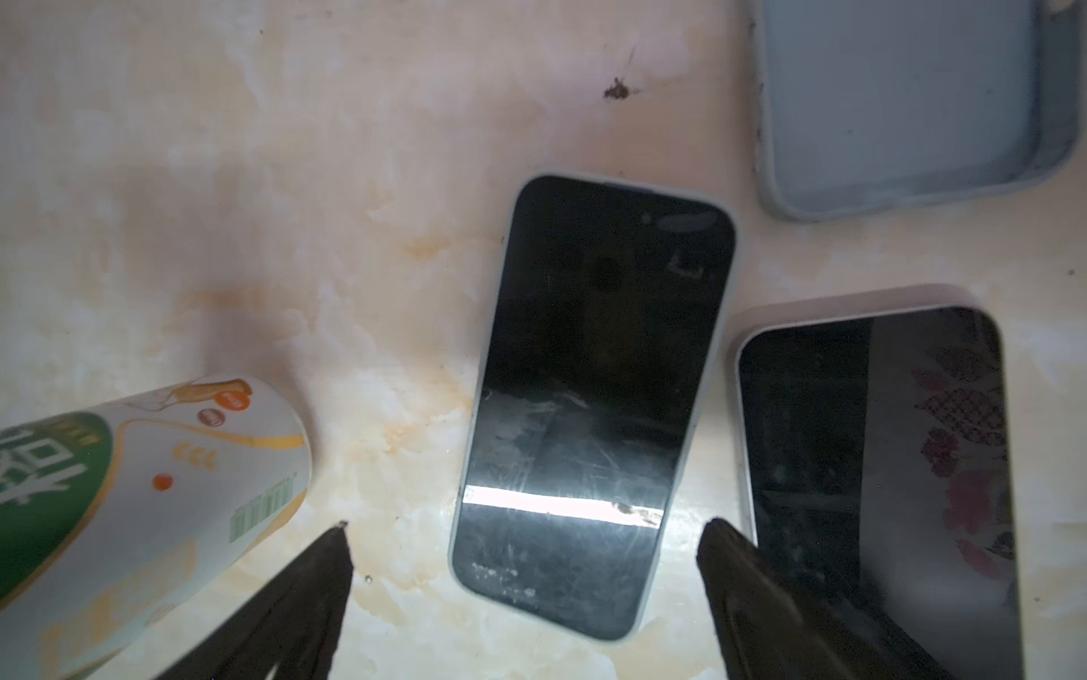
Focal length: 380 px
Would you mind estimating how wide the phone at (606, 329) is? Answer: 7.3 cm
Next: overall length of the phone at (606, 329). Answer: 14.7 cm
